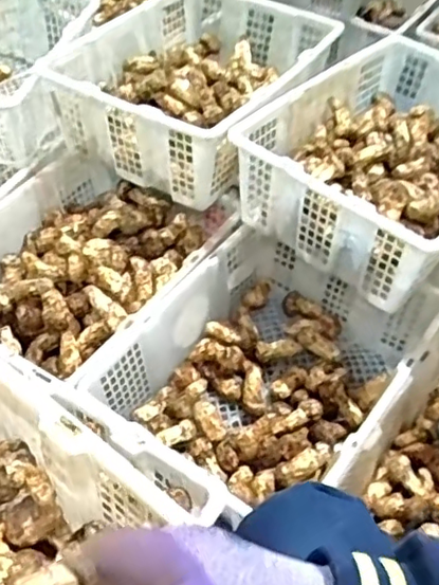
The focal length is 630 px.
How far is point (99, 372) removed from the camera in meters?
0.879

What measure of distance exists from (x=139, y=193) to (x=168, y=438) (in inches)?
18.03

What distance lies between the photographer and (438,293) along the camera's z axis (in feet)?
3.239

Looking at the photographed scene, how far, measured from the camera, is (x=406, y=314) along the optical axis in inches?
40.95

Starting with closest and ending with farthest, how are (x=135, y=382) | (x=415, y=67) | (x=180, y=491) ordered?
(x=180, y=491) → (x=135, y=382) → (x=415, y=67)

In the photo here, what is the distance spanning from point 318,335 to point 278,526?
2.123 ft

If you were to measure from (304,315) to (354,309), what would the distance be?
88 millimetres

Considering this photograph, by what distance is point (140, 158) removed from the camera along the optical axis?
3.420 feet

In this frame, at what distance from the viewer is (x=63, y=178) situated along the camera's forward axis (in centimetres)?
119.6

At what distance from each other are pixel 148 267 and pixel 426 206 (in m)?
0.429

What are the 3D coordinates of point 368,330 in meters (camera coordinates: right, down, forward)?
(0.260, 0.067, 1.104)

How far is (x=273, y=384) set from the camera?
39.80 inches

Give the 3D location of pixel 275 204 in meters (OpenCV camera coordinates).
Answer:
(0.085, -0.133, 0.973)

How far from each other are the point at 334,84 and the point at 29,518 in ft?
2.859

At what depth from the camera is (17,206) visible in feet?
3.535

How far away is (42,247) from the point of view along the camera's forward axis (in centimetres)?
105.9

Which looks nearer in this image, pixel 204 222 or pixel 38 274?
pixel 38 274

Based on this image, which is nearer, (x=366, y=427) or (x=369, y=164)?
(x=366, y=427)

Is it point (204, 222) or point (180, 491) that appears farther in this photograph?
point (204, 222)

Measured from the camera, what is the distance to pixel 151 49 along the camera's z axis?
1.232 meters

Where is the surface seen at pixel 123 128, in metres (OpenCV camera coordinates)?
(-0.154, -0.262, 1.019)

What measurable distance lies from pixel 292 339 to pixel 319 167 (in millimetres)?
298

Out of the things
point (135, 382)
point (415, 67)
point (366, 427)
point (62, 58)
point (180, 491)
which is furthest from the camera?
point (415, 67)
